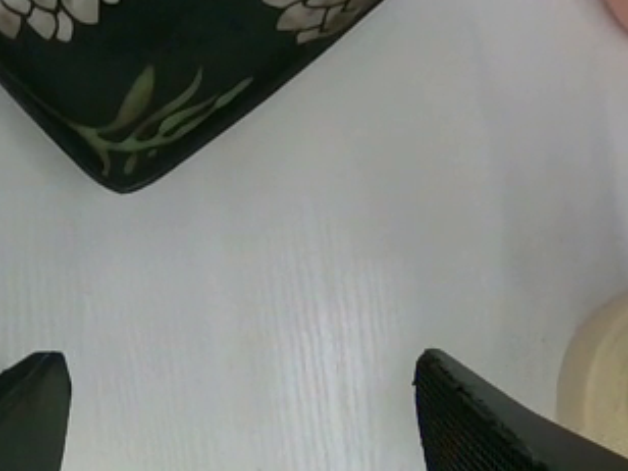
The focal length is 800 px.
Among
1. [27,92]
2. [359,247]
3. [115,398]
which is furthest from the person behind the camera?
[359,247]

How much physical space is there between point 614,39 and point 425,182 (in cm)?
13.7

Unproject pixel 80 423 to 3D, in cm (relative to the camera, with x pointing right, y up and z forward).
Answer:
(-9.8, -7.8, 32.2)

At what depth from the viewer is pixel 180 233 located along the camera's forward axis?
345mm

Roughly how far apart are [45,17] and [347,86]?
139mm

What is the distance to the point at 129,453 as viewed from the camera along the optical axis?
1.076 ft

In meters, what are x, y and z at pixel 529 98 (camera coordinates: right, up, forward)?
(0.107, 0.068, 0.415)

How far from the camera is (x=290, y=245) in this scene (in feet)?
1.19

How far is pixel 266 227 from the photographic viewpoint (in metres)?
0.36

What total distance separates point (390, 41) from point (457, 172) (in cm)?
7.0

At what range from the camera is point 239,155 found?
1.171 ft

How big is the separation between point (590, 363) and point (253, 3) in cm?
23.3

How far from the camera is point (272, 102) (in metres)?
0.36

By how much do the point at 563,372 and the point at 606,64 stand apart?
16.1cm

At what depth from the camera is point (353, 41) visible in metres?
0.38

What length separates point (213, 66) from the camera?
13.47 inches

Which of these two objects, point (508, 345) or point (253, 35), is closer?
point (253, 35)

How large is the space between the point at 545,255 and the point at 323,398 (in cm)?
13.7

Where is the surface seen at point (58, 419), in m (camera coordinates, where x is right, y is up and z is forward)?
(-0.046, -0.033, 0.139)

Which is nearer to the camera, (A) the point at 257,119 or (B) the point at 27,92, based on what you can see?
(B) the point at 27,92

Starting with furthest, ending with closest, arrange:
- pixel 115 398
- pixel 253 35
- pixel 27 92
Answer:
pixel 253 35 > pixel 115 398 > pixel 27 92

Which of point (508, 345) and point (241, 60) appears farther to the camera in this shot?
point (508, 345)

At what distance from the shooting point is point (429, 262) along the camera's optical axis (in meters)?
0.39
